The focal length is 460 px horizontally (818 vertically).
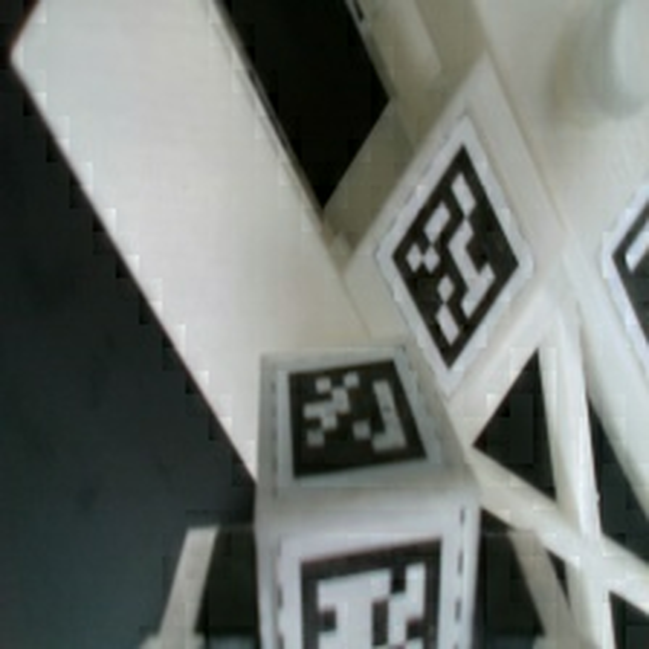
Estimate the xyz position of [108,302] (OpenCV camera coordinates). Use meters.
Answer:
(-0.093, -0.004, 0.194)

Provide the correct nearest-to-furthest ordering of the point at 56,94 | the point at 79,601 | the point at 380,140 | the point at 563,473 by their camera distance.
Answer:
the point at 56,94 → the point at 563,473 → the point at 380,140 → the point at 79,601

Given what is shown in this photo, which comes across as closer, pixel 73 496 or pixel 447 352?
pixel 447 352

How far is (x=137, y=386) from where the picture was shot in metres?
0.198

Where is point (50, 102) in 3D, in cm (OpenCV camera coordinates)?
(-5.5, -2.4, 9.1)

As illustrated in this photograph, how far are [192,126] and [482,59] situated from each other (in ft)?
0.196

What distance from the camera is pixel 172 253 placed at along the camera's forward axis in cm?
9.5

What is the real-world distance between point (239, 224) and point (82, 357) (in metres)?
0.135

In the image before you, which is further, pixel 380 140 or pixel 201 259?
pixel 380 140

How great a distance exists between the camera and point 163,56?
0.091 meters

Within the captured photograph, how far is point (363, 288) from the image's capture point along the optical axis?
0.099 metres

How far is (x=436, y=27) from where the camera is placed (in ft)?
0.368

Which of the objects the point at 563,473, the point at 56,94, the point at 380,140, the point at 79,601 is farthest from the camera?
the point at 79,601

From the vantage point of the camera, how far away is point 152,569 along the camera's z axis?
8.16 inches

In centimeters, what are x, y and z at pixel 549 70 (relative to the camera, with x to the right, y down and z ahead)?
(4.6, -2.9, 9.5)

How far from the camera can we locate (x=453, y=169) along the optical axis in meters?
0.097

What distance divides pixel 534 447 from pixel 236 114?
17.1cm

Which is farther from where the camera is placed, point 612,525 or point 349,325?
point 612,525

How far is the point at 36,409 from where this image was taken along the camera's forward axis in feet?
0.649

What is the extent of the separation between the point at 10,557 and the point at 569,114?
23.7cm

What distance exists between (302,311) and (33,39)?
0.062 meters

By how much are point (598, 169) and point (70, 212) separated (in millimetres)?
188

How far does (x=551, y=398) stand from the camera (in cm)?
11.9
